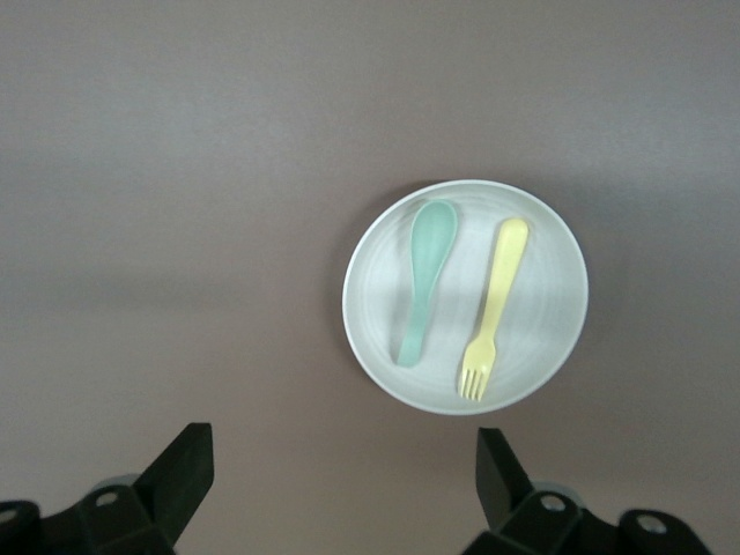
> Determine the left-right offset of the grey-green spoon located at 435,222 from the fingertips. [cm] A rough figure will do. Use a full sentence.
I need to move sideways to line up with the grey-green spoon located at 435,222, and the move is 6 cm to the right.
> Determine the left-right offset of the fork located at 479,357 from the fingertips. [cm] A rough figure will do. Use a full sentence.
I need to move sideways to line up with the fork located at 479,357, and the move is 10 cm to the right.
> Determine the left-right offset of the plate located at 540,326 from the fingertips. [cm] A rough figure will do. Use a full sentence.
I need to move sideways to line up with the plate located at 540,326, and the move is 15 cm to the right.
